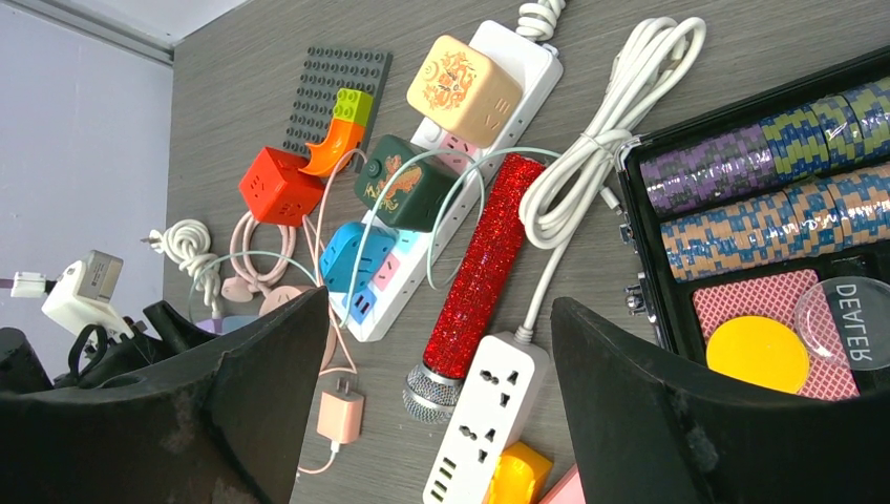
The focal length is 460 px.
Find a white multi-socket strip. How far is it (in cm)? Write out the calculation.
Location: (489, 420)
Edge pixels: (453, 413), (518, 438)
Size in pixels = √((518 - 453)² + (438 - 413)²) = 70 px
Physical size ≈ 5.4 cm
Depth = focal length · physical size / size in pixels = 460 · 5.4 / 70 = 35.5 cm
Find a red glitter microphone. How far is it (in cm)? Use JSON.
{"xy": [478, 273], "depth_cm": 35.6}
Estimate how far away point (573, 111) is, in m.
0.360
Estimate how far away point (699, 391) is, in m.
0.072
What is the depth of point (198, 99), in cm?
68.2
